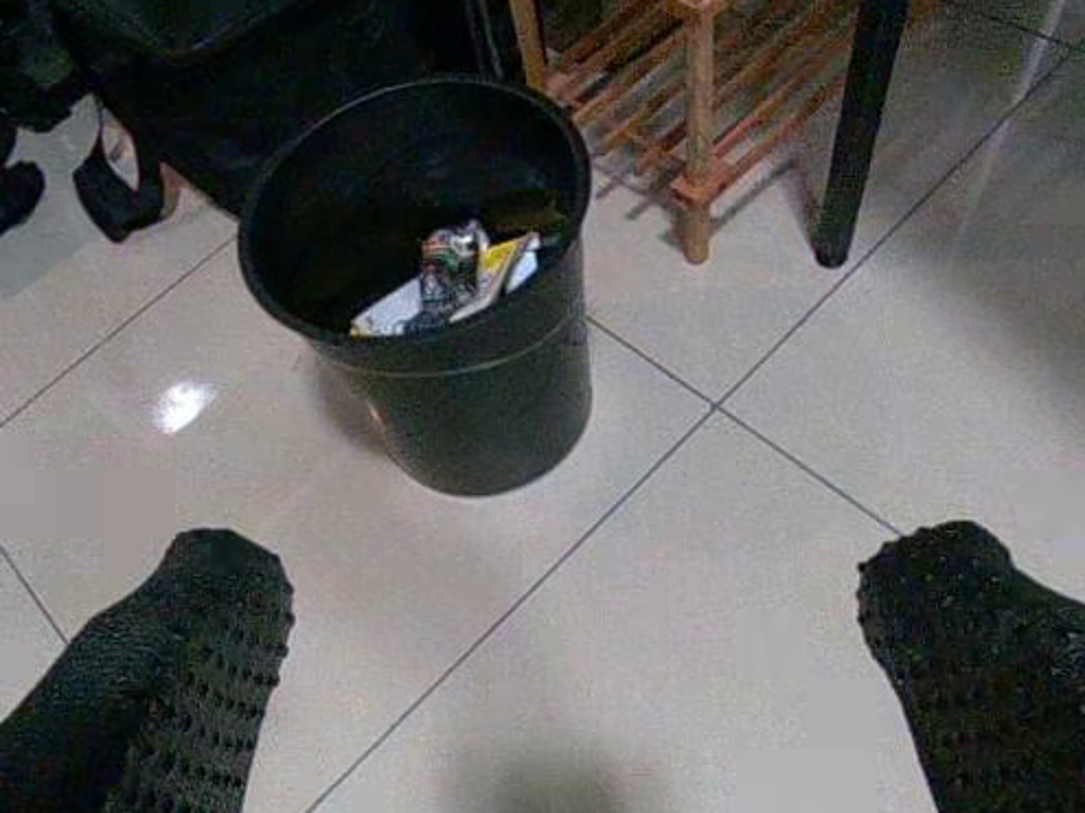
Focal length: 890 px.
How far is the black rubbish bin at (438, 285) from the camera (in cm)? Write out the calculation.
Real span ≈ 22.8 cm
Edge pixels: (251, 288), (582, 284)
Apparent span = sqrt((582 - 251)^2 + (288 - 284)^2) = 331 px
Distance from the camera = focal length * real span / apparent span = 890 * 22.8 / 331 = 61.3 cm
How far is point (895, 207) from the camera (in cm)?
85.9
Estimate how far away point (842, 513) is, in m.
0.738
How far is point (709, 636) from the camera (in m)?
0.712
